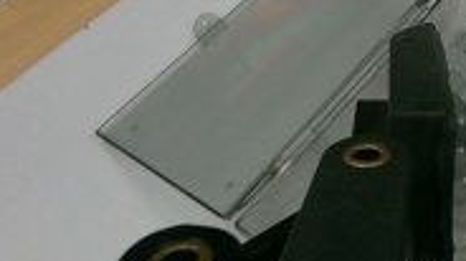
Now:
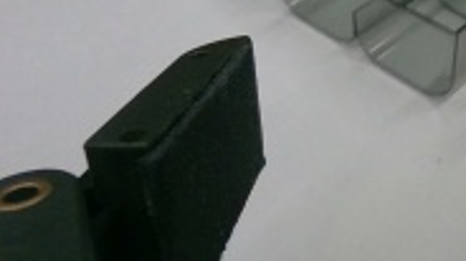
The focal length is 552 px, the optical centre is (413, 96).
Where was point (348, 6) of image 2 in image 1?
out of view
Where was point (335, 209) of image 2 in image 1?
out of view
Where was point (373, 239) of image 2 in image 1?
out of view
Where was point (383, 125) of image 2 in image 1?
out of view
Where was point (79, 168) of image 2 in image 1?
out of view
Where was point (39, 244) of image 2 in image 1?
on the gripper
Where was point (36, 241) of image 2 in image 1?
on the gripper
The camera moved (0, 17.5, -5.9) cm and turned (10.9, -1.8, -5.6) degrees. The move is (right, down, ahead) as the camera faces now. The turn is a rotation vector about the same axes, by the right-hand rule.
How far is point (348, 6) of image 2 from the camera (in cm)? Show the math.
In image 1: out of view, so can't triangulate
Depth ≈ 27.0 cm
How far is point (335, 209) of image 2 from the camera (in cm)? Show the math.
In image 1: out of view, so can't triangulate
Depth ≈ 22.2 cm
